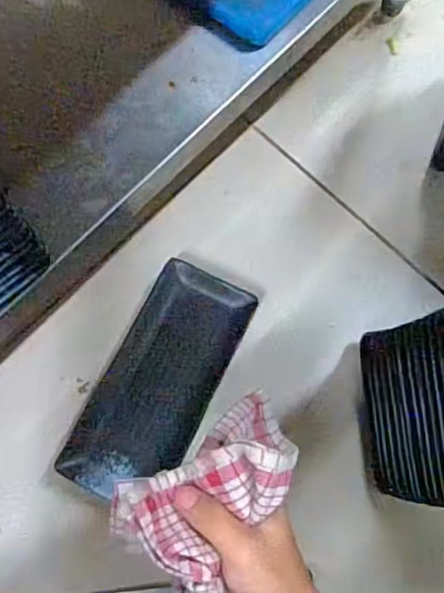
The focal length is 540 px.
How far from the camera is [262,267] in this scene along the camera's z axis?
644mm

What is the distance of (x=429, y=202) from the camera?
67.0 cm

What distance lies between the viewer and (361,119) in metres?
0.69

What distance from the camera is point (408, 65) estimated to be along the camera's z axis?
713 mm

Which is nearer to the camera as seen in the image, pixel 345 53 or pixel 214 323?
pixel 214 323

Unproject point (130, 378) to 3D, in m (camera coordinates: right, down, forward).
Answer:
(-0.098, 0.088, 0.580)

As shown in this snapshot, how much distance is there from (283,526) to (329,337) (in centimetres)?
28.5

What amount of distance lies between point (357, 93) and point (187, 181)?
0.826ft

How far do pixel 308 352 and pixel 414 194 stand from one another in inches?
9.62

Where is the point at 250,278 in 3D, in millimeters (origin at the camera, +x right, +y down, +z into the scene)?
(35, -22, 644)

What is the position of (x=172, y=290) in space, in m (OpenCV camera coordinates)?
(-0.054, -0.007, 0.593)

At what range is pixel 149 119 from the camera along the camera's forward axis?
21.26 inches

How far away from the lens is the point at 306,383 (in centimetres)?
62.3

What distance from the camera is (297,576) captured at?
35.9 cm

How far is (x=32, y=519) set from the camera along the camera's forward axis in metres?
0.58

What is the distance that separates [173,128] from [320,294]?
0.25 m

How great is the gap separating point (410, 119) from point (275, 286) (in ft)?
0.90

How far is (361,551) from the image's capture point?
23.17 inches

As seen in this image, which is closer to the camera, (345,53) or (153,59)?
(153,59)

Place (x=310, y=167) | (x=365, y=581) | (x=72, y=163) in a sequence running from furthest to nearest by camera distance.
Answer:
(x=310, y=167)
(x=365, y=581)
(x=72, y=163)

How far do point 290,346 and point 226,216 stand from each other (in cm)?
17.4

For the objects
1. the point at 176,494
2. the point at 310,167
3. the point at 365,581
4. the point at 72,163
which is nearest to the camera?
the point at 176,494

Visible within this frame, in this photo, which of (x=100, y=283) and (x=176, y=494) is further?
(x=100, y=283)
